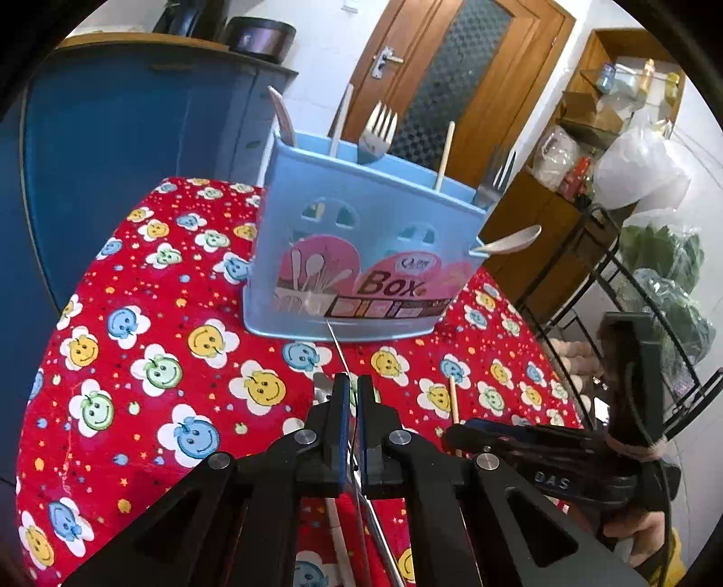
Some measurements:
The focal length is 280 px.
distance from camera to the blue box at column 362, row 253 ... 17.1 cm
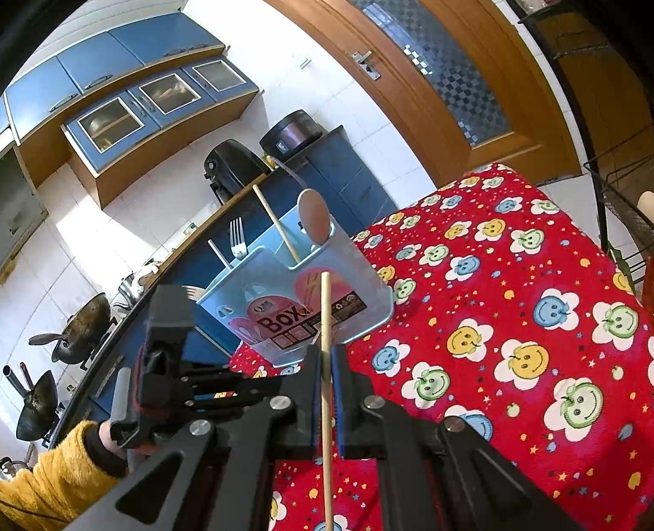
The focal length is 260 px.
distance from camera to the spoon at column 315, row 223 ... 20.6 cm
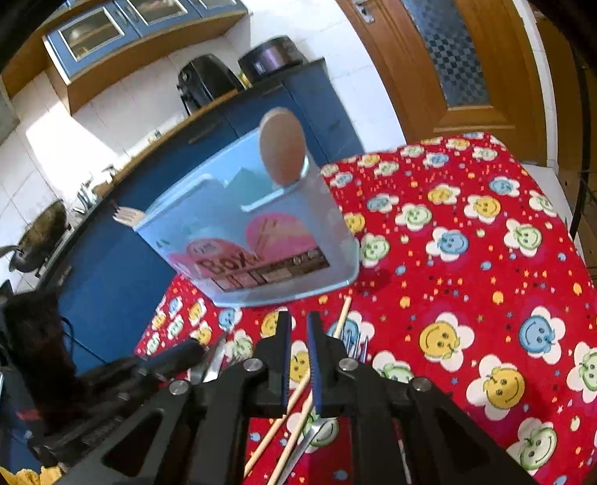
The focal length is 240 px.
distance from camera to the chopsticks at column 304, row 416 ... 13.7 cm
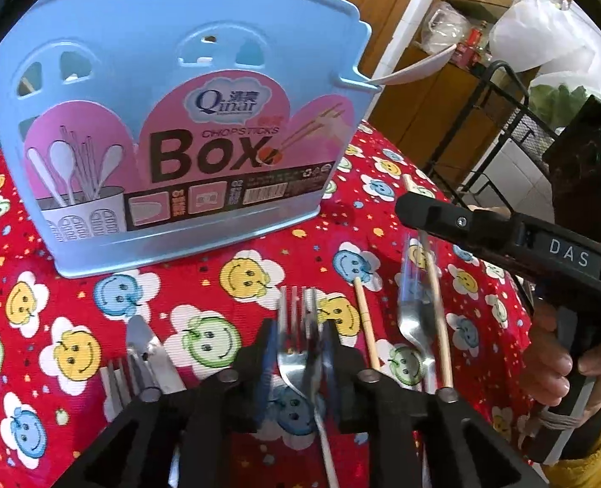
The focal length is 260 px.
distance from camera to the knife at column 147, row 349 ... 9.9 cm
